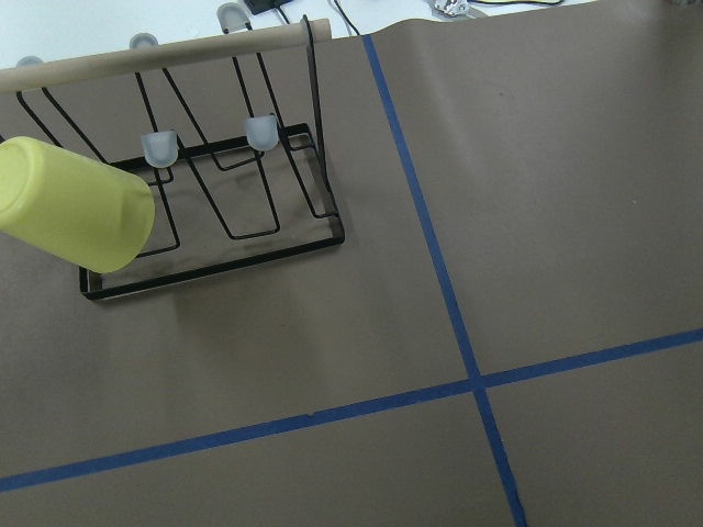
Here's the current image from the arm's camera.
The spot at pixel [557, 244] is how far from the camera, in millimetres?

Its depth is about 462 mm.

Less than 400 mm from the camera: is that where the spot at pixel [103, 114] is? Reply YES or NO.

NO

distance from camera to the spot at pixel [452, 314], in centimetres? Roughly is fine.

Roughly 43 cm from the viewpoint.

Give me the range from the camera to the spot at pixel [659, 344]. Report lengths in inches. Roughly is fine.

17 in or so.

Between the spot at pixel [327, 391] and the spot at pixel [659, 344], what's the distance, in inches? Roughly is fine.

Straight line: 11 in.

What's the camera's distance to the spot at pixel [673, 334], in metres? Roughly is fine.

About 0.43 m from the camera.

